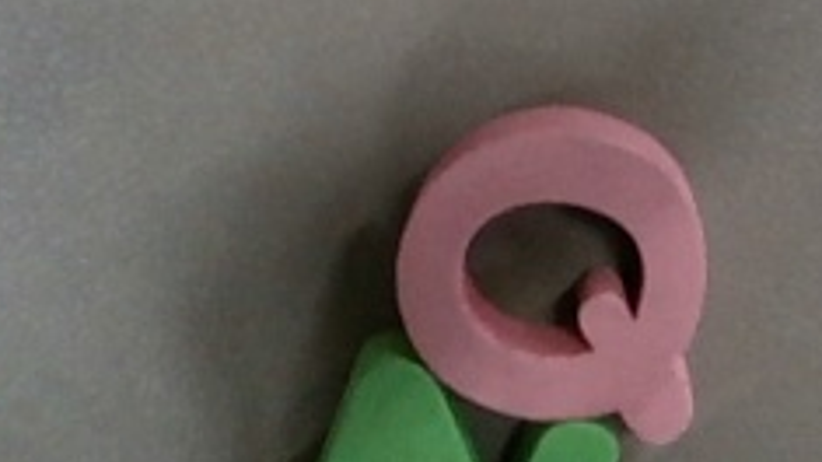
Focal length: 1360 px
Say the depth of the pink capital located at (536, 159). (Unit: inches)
5.5 inches
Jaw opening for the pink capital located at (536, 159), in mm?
33 millimetres
